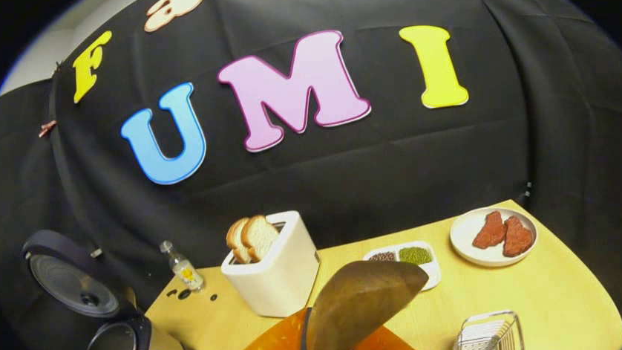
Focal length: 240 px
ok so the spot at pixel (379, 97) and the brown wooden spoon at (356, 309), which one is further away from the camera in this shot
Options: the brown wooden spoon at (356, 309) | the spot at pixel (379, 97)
the spot at pixel (379, 97)
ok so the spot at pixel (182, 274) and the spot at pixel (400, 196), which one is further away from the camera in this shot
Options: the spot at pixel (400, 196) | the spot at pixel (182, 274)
the spot at pixel (400, 196)
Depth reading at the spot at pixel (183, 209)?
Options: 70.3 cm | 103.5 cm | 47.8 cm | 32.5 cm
70.3 cm
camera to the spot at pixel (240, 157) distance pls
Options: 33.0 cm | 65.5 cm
65.5 cm
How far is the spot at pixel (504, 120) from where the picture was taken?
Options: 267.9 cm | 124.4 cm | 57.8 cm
57.8 cm
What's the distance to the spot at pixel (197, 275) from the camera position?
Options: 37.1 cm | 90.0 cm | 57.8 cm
57.8 cm
